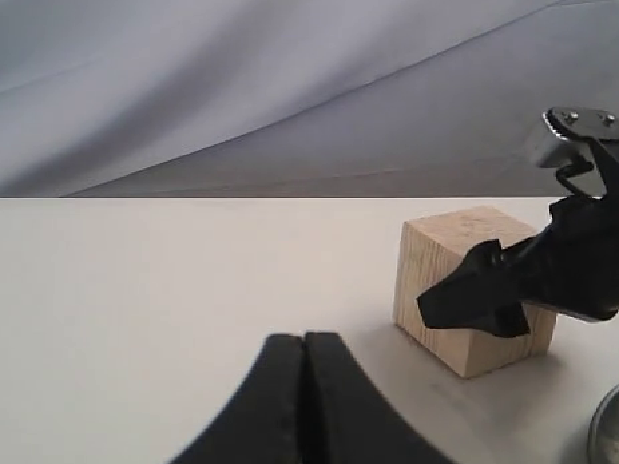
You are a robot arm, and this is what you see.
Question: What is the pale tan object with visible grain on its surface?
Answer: A wooden block.

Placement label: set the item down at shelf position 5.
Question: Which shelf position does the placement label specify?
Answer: The label specifies shelf position 5.

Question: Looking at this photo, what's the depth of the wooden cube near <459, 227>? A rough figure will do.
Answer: 437 mm

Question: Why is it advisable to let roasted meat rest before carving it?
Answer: Resting helps the meat retain its juices when it is carved.

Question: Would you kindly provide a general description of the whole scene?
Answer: A pale, mostly empty tabletop stands before a plain greyish backdrop. On the right, a black jointed device reaches in front of a wooden block, and part of a round, grey-rimmed object shows in the lower corner. A blurry dark shape rises from the bottom edge of the view.

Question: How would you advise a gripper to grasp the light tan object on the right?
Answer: By two opposite flat sides.

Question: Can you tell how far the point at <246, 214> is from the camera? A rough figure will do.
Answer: 639 mm

